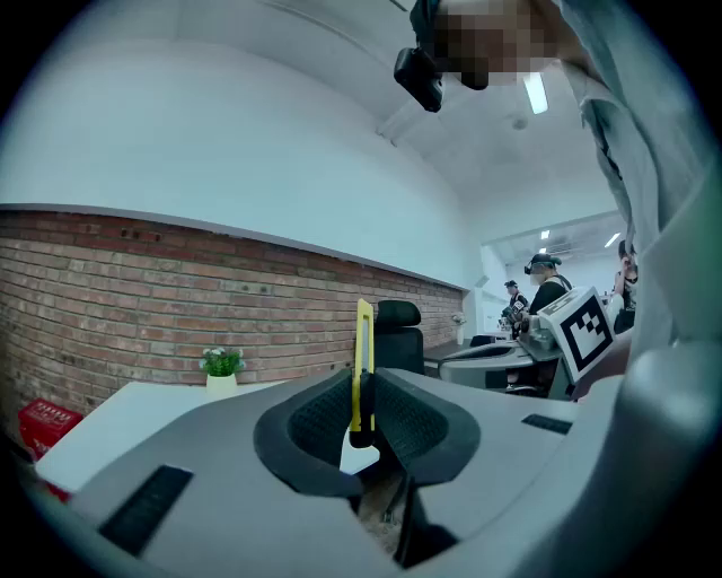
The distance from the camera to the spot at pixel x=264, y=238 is 0.75m.
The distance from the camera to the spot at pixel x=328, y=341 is 0.96m.
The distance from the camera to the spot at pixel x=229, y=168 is 0.58m.
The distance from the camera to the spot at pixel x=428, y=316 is 1.65m.
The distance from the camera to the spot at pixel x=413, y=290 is 1.55m.
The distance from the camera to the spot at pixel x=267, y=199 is 0.70m.
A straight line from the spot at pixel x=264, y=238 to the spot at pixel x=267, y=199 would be 0.19m long.
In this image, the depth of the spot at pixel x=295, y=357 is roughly 0.83m.
